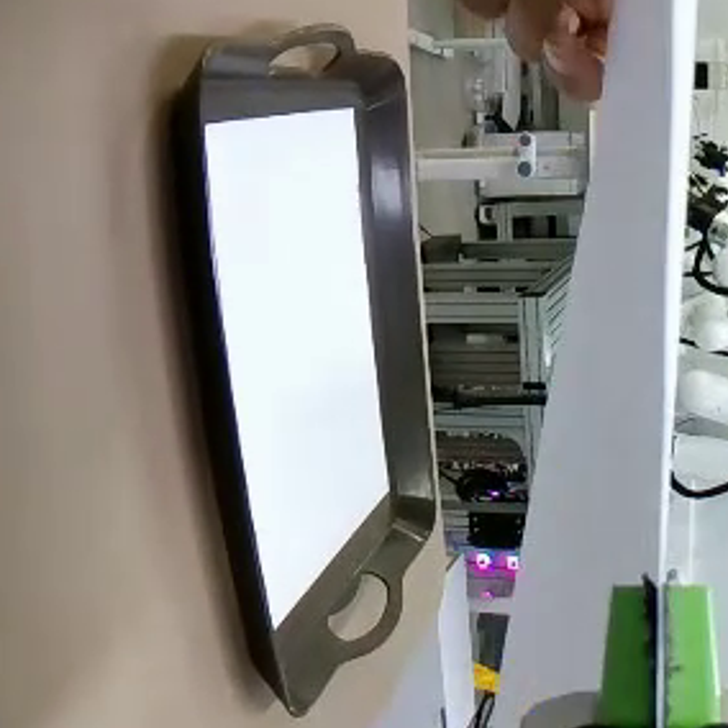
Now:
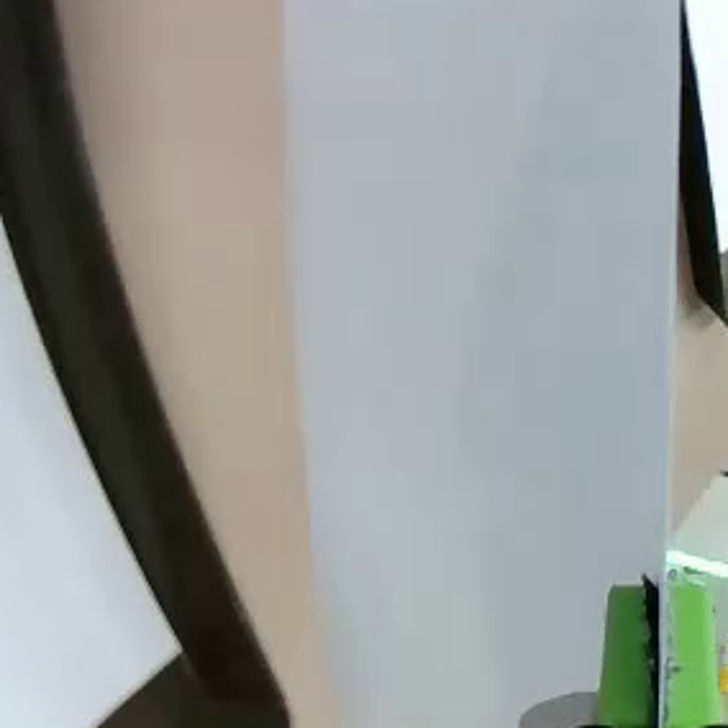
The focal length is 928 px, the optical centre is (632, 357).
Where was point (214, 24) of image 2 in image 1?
out of view
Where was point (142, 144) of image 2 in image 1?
out of view
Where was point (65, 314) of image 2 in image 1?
out of view
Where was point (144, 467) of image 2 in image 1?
out of view
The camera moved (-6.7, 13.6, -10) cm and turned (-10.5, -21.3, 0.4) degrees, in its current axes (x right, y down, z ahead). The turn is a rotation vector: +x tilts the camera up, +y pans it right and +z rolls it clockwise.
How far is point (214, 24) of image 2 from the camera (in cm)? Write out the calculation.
Same point in image 1: out of view, so can't triangulate
Depth by eye ≈ 29.6 cm
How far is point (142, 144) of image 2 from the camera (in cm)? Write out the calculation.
Same point in image 1: out of view, so can't triangulate
Depth by eye ≈ 27.7 cm
